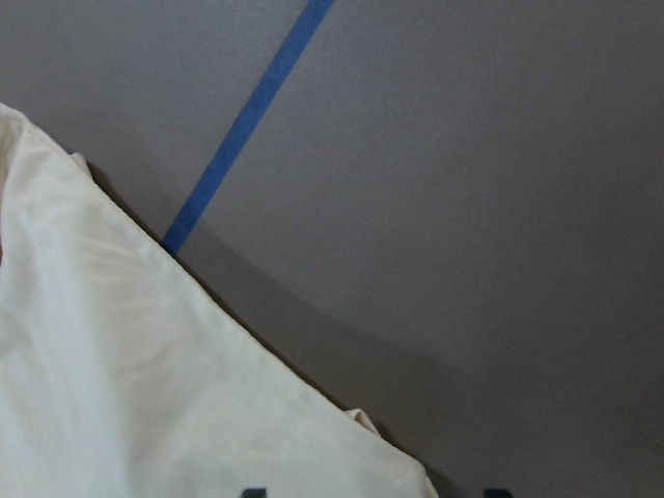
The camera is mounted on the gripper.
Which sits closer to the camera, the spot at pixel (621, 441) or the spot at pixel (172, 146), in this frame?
The spot at pixel (621, 441)
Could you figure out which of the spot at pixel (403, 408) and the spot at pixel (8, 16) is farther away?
The spot at pixel (8, 16)
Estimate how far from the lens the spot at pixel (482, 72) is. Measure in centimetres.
17.8 cm
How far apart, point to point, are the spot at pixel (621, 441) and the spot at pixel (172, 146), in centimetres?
21.1 cm
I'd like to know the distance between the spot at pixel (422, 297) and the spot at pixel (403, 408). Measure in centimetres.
4.3 cm
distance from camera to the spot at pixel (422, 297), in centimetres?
18.1 cm
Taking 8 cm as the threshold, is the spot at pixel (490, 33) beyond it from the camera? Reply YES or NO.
YES
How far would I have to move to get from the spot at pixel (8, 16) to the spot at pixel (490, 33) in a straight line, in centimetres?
24.8 cm
